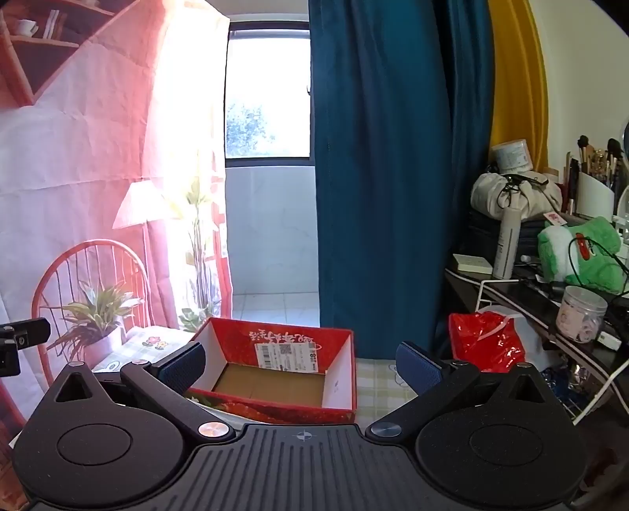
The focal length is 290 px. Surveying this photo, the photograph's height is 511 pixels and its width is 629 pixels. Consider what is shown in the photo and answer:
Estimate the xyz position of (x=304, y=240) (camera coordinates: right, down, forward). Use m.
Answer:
(0.018, -0.269, 2.250)

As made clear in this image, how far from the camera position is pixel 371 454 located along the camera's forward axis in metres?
0.049

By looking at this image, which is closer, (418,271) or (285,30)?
(418,271)

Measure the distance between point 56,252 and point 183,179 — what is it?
53.0cm

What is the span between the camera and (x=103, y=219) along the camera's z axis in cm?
60.2

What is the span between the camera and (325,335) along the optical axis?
0.583 meters

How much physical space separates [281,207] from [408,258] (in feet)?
5.570

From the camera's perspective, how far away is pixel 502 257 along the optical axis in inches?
19.99

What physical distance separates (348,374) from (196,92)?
102.5 cm

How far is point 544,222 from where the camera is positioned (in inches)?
19.37

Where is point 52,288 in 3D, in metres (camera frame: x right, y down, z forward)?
(-0.547, 0.028, 0.469)

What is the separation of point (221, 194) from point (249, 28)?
1.781 meters

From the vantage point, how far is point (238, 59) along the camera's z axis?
1858mm

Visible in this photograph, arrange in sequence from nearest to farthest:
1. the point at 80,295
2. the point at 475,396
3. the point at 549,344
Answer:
the point at 475,396
the point at 549,344
the point at 80,295

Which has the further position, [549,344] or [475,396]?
[549,344]

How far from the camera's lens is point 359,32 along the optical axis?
1.422 ft

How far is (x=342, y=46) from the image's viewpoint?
48.4 centimetres

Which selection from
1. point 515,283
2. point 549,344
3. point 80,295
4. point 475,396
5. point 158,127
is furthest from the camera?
point 158,127

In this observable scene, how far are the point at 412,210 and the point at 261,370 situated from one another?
1.527ft

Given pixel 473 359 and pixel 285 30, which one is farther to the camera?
pixel 285 30

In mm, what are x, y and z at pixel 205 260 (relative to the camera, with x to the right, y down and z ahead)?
(-377, -60, 1103)

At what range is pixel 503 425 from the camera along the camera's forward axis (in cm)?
4.9

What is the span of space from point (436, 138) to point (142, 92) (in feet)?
2.532
